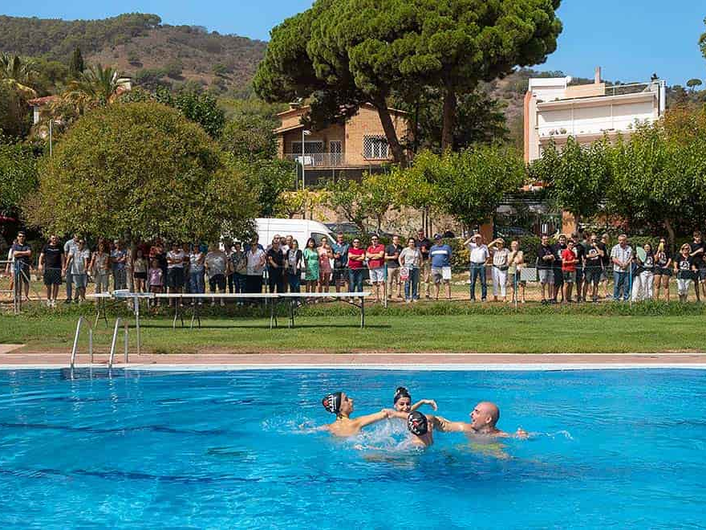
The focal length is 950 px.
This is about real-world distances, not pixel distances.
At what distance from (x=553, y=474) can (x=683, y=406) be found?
3870 mm

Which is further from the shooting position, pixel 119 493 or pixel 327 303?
pixel 327 303

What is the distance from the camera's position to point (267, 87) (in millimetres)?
50503

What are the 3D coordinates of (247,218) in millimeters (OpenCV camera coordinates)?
(-2715, -1208, 24479)

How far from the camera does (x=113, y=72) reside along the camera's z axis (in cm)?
6683

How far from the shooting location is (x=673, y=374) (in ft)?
48.7

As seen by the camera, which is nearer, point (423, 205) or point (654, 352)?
point (654, 352)

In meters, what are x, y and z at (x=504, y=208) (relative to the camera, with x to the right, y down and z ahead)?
(6.51, -2.43, 41.10)

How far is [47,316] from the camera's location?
2223cm

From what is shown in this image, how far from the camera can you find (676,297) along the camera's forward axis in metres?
25.0

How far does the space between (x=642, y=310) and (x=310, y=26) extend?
3096 centimetres

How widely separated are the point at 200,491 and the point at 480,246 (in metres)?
15.9

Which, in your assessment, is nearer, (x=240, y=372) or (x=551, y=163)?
(x=240, y=372)

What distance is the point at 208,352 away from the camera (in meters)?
16.8

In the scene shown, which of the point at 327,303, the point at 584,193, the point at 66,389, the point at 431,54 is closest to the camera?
the point at 66,389

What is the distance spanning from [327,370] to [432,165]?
25.3 m

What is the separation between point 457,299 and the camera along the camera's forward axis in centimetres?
2514

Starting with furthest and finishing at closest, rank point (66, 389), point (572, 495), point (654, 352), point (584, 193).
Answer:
1. point (584, 193)
2. point (654, 352)
3. point (66, 389)
4. point (572, 495)

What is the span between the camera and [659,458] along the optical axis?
11.4m

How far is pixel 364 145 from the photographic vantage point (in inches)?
2774

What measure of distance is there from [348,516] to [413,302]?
15.0 metres

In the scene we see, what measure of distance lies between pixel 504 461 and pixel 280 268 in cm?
1384

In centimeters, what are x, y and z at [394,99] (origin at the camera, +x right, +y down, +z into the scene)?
(271, -1083, 6264)
